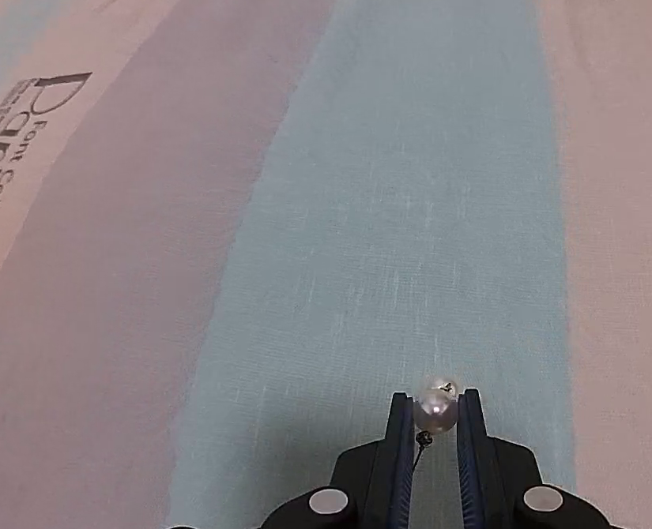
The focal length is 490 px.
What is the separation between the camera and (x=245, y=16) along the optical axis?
0.33 m

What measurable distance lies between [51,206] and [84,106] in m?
0.09

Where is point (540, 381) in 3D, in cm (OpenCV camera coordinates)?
(8.0, 4.4, 16.7)

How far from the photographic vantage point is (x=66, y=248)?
9.26 inches

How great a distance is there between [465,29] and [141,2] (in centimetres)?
29.2

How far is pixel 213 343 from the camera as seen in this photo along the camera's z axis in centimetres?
19.4

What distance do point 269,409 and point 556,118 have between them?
0.21 meters

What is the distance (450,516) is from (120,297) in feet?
0.55

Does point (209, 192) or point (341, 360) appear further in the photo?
point (209, 192)

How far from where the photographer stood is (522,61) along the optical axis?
0.27m

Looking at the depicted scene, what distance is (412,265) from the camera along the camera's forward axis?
20.1cm

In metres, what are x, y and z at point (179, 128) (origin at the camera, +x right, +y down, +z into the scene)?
(-0.088, -0.079, 0.269)

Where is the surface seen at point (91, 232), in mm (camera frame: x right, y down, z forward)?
(-126, -18, 238)

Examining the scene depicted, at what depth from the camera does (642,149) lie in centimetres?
22.1

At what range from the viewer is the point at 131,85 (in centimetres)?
30.4

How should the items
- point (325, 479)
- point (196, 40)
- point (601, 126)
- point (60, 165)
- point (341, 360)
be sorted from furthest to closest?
1. point (196, 40)
2. point (60, 165)
3. point (601, 126)
4. point (341, 360)
5. point (325, 479)

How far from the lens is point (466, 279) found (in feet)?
0.64

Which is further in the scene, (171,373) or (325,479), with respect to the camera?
(171,373)

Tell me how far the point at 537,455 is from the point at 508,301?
6.4cm

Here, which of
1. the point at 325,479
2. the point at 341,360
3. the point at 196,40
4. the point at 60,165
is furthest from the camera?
the point at 196,40

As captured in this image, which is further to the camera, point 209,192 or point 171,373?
point 209,192

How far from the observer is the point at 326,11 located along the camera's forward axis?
31.6 cm

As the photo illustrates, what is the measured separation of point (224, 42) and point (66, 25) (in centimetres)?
21.9
